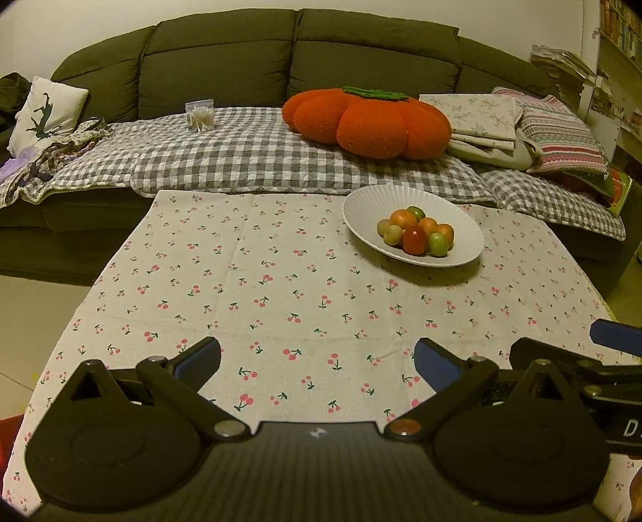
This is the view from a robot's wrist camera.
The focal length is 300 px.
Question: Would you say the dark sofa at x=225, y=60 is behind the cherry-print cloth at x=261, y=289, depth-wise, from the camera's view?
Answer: yes

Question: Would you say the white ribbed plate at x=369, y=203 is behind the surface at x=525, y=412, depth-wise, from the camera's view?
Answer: yes

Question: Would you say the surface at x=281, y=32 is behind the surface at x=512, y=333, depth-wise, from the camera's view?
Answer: yes

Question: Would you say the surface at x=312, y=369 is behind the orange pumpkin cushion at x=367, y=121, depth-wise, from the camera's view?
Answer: no

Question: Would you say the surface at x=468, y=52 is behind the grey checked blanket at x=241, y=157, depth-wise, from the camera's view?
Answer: yes

